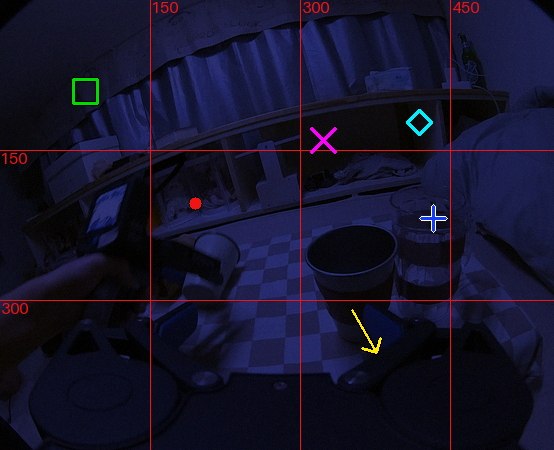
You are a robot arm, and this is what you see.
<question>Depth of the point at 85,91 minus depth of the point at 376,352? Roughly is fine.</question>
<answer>64cm</answer>
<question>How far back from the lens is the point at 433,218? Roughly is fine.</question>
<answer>19cm</answer>
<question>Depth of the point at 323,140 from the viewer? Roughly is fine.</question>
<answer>94cm</answer>
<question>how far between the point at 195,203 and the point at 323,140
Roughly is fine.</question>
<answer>55cm</answer>
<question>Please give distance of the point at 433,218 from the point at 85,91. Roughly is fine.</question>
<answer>154cm</answer>
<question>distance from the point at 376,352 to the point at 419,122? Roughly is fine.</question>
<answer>89cm</answer>
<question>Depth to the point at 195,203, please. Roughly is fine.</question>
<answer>94cm</answer>
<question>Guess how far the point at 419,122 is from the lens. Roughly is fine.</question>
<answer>79cm</answer>
